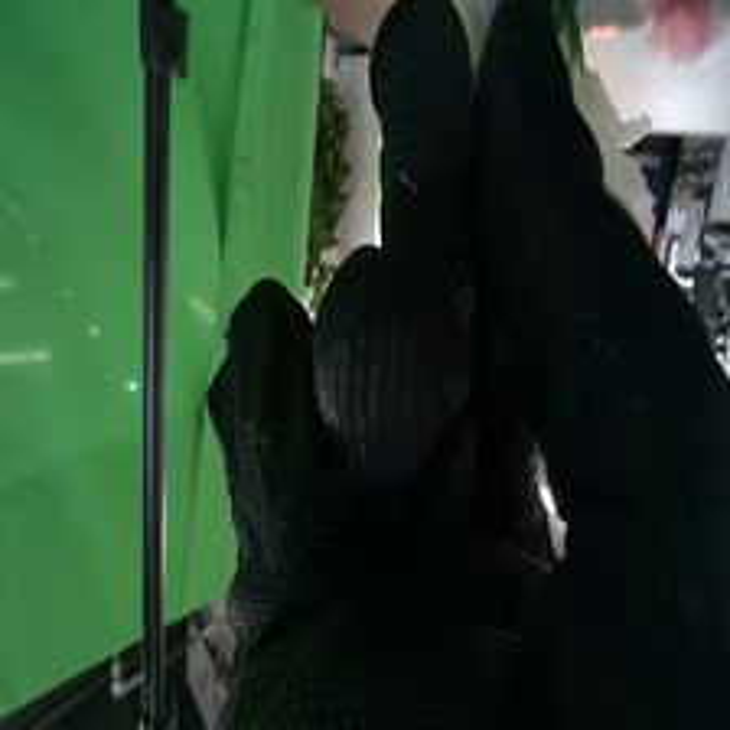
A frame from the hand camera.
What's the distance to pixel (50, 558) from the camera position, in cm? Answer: It's roughly 89.7 centimetres from the lens.
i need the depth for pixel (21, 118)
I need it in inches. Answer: Roughly 29.8 inches.
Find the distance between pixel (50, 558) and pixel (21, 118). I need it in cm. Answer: 57.6 centimetres
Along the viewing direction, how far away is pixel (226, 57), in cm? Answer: Depth: 100.1 centimetres.
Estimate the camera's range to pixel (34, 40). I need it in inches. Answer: Somewhere near 29.5 inches.
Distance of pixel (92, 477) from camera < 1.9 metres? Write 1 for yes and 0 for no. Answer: 1
